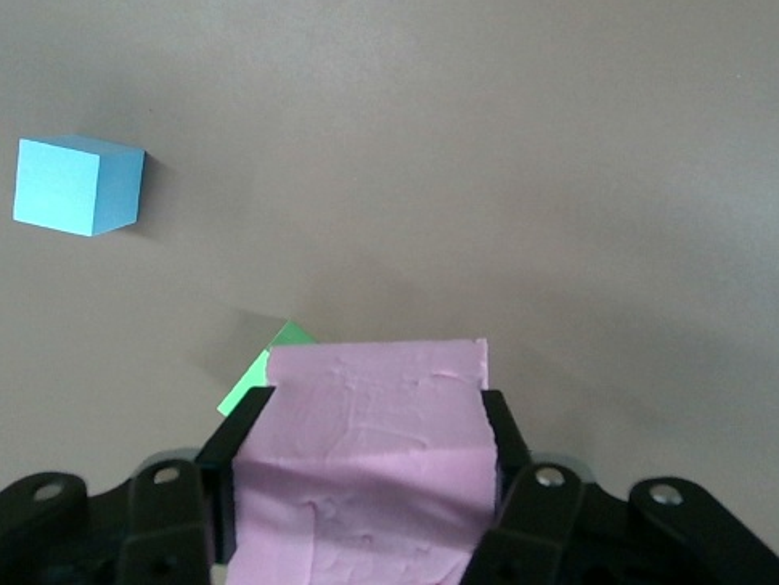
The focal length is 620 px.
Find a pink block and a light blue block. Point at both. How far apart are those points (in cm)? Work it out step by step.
Pink block: pixel (367, 463), depth ≈ 12.7 cm
Light blue block: pixel (77, 184), depth ≈ 42.9 cm
Difference in the image plane ≈ 23.3 cm
Depth difference = 42.9 − 12.7 = 30.2 cm
Total distance = √(difference in the image plane² + depth difference²) = √(23.3² + 30.2²) = 38.1 cm
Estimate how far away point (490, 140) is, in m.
0.458
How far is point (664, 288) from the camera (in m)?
0.462
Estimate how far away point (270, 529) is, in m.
0.128
